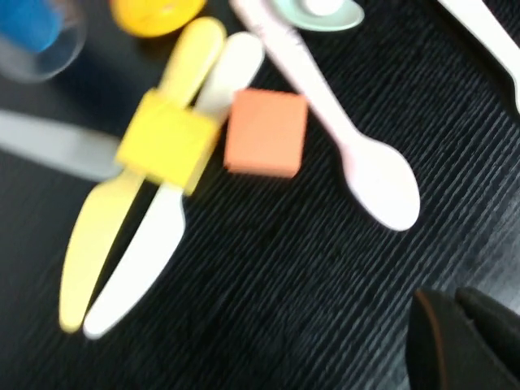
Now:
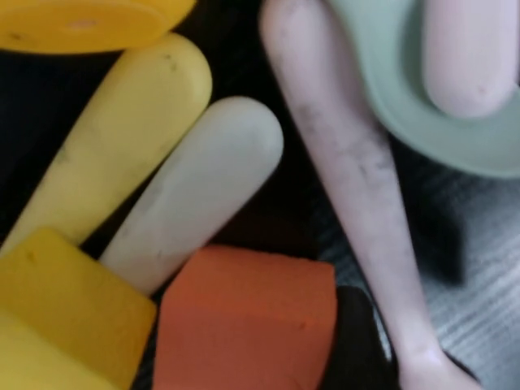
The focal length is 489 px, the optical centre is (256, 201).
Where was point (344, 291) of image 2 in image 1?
on the gripper
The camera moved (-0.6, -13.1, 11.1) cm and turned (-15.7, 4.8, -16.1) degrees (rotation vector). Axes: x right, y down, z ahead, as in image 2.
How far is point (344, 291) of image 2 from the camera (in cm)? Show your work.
Match in image 1: it moves with the camera, so can't triangulate
Depth by eye ≈ 10.7 cm
